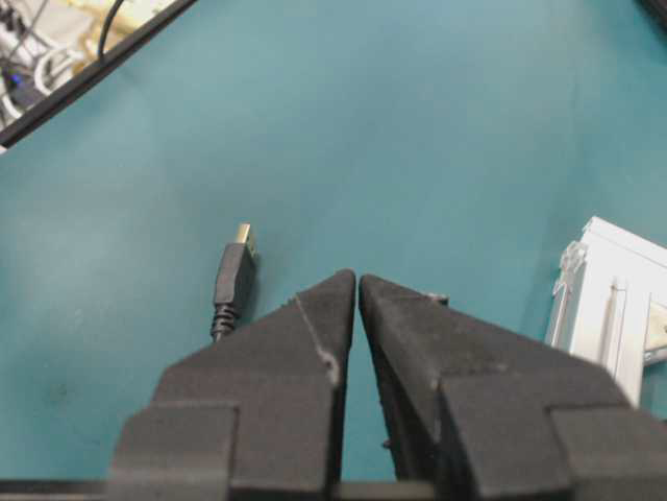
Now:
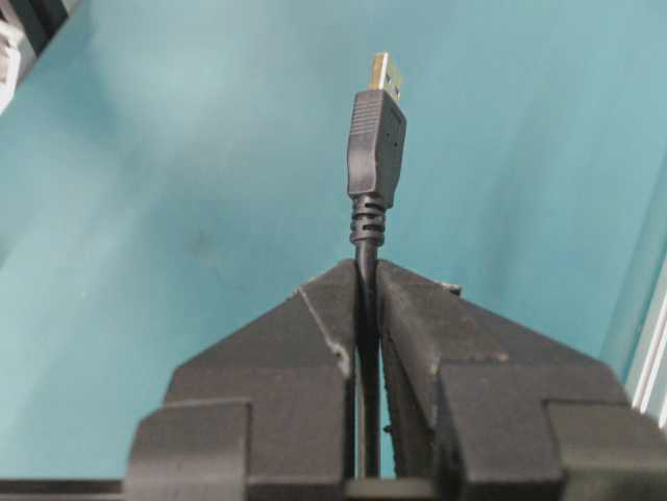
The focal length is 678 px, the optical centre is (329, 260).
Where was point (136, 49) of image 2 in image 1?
[34, 221]
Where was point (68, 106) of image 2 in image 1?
out of view
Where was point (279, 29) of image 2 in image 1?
[173, 215]
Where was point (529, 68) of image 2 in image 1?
[396, 262]
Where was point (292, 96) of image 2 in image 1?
[178, 269]
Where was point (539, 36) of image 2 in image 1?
[404, 238]
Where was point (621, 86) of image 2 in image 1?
[476, 281]
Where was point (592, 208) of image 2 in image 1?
hidden
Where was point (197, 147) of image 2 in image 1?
[79, 306]
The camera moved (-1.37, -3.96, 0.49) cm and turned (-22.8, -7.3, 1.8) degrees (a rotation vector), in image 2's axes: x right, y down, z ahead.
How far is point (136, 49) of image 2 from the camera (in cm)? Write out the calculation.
Match in image 1: (34, 221)
Lens distortion: small
Without the rotation = (34, 221) rotated by (22.8, 7.3, -1.8) degrees = (102, -54)
Parallax in y = -54 - 49 = -103 px
Pixels from centre = -54 - 260 = -314 px
Depth = (focal length * move down - pixels from centre * move ahead) / parallax = (678 * (-3.96) - (-314) * 0.49) / (-103) = (-2684.88 - (-153.86)) / (-103) = -2531.02 / (-103) = 24.6 cm
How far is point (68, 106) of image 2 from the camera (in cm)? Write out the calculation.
Match in image 1: out of view, so can't triangulate
Depth by eye ≈ 23.8 cm
